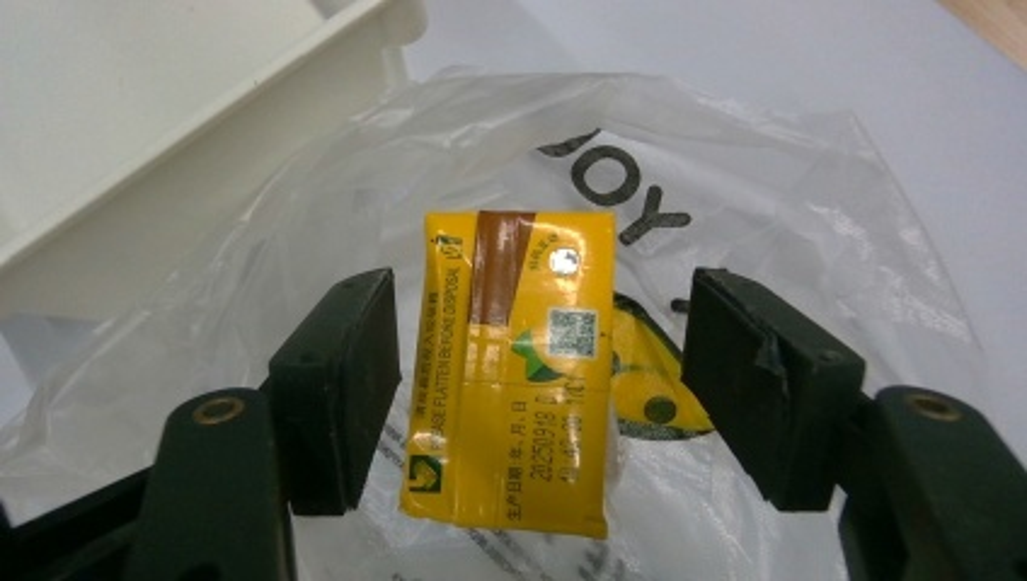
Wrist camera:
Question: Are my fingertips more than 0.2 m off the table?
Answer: no

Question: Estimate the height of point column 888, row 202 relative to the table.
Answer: It's 0.053 m up.

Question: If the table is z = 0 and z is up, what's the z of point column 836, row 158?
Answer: It's 0.056 m up.

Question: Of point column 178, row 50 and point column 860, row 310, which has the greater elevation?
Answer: It's point column 860, row 310.

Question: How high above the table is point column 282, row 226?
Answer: It's 0.043 m up.

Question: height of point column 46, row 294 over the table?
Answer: Its height is 0.056 m.

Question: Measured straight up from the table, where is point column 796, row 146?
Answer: It's 0.056 m up.

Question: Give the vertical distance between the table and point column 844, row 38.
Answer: Its height is 0.000 m.

